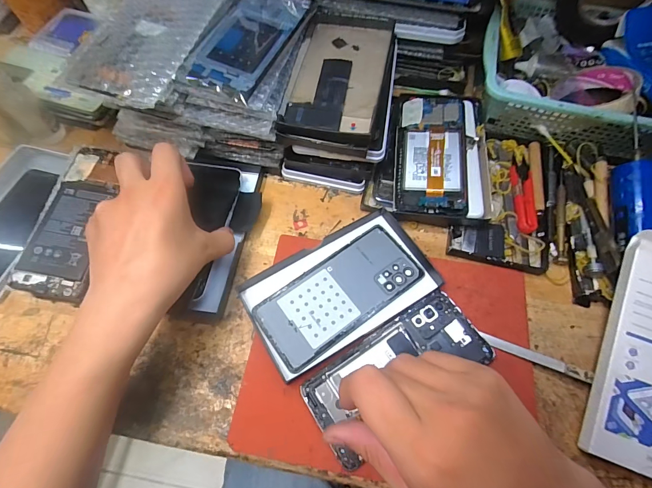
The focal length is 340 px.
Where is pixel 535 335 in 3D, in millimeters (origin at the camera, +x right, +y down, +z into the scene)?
(199, 87, 328)

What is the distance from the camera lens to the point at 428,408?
0.178m

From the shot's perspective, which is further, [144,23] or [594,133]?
[594,133]

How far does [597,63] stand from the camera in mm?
420

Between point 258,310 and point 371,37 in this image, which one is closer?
point 258,310

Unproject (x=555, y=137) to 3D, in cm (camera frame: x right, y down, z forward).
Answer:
(26.8, -12.4, 40.3)

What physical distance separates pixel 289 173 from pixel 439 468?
1.066 ft

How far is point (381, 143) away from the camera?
1.186 feet

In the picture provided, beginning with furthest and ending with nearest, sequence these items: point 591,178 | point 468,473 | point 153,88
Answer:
point 591,178 → point 153,88 → point 468,473

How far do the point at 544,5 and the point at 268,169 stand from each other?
1.309 feet

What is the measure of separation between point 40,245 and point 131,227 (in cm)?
15.2

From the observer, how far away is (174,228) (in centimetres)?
26.5

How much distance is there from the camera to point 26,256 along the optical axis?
1.086ft

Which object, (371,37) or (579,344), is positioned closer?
(579,344)

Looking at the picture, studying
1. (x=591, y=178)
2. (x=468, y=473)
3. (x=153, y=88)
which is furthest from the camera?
(x=591, y=178)

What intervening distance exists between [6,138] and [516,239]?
1.987 feet

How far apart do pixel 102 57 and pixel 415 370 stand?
1.178ft

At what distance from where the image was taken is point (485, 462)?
164 millimetres

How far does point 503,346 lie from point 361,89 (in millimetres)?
291

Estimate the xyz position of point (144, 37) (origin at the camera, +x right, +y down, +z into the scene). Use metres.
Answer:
(-0.165, -0.188, 0.313)

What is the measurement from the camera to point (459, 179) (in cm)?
36.2

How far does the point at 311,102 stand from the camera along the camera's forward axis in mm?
360

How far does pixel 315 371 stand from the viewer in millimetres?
304
